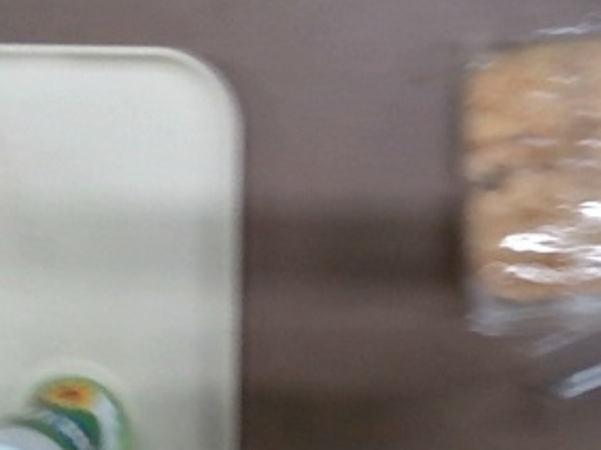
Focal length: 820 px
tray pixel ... (147,245)
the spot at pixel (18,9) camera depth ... 353mm
